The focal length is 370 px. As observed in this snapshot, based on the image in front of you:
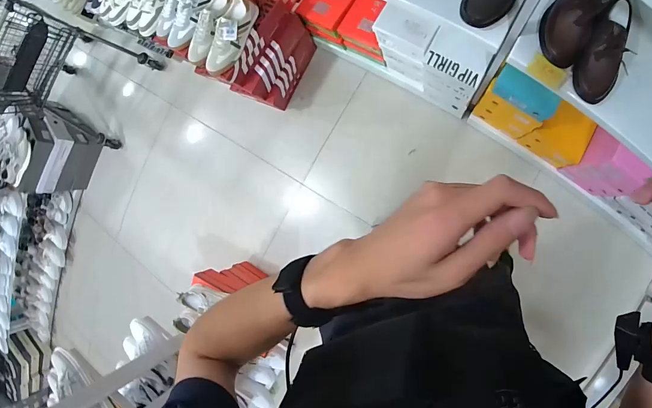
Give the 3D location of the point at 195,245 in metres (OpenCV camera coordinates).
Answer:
(-0.651, 0.206, 1.759)

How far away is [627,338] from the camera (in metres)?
0.28

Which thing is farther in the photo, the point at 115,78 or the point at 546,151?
the point at 115,78

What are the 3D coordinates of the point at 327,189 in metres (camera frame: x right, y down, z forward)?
(0.008, -0.061, 1.512)

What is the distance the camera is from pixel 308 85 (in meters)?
1.56

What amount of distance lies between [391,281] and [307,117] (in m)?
1.38

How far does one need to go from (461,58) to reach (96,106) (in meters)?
2.06

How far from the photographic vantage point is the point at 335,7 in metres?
1.19

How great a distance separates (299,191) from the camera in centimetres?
155.5

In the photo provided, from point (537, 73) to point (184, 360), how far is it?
770 mm

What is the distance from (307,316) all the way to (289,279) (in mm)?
35

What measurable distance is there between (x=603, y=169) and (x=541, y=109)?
34.6 centimetres

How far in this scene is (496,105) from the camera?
1.03 meters

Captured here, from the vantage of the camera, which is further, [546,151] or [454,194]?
[546,151]

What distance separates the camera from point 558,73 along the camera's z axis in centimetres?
60.4

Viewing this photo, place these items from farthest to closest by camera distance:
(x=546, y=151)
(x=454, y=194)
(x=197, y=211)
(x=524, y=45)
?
(x=197, y=211) → (x=546, y=151) → (x=524, y=45) → (x=454, y=194)

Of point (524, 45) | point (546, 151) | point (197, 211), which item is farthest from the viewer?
point (197, 211)

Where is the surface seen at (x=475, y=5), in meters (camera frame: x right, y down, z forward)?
(0.286, -0.392, 0.606)

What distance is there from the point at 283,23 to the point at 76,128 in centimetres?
137.4

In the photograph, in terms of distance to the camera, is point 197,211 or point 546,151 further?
point 197,211

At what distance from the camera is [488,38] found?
651mm

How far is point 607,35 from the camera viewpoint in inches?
19.54

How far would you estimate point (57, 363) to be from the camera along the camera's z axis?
0.77m
